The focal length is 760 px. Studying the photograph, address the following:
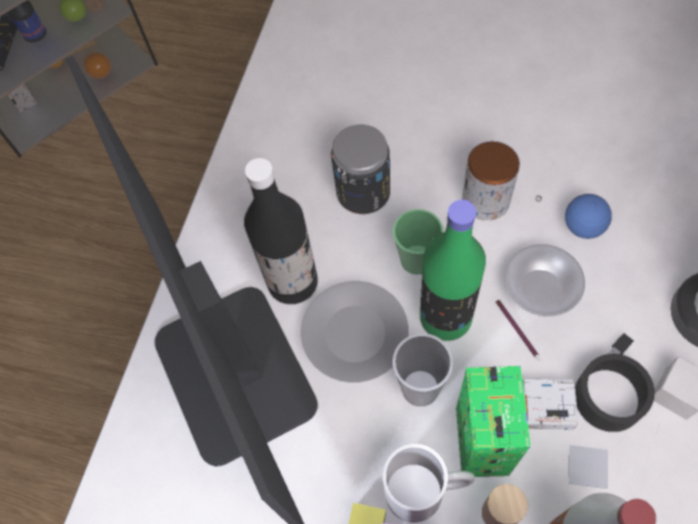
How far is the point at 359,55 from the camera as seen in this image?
1292 mm

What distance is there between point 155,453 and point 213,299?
325 millimetres

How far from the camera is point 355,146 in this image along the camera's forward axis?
3.475ft

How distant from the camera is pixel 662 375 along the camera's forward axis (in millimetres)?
1020

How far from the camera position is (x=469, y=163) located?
1.057m

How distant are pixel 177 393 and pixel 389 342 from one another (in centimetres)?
30.0

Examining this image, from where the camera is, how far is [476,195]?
108.2cm

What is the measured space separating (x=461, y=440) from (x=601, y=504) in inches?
9.09

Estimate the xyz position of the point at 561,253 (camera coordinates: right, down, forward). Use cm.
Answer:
(30.5, -1.2, 107.5)

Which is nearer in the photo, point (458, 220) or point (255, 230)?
point (458, 220)

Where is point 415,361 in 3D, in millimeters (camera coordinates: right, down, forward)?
(88, 133, 1009)

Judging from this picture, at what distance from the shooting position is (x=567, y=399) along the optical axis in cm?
98.6

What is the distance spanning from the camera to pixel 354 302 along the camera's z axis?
3.565 feet

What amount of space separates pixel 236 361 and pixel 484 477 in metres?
0.353

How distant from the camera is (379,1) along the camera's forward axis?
4.405 ft
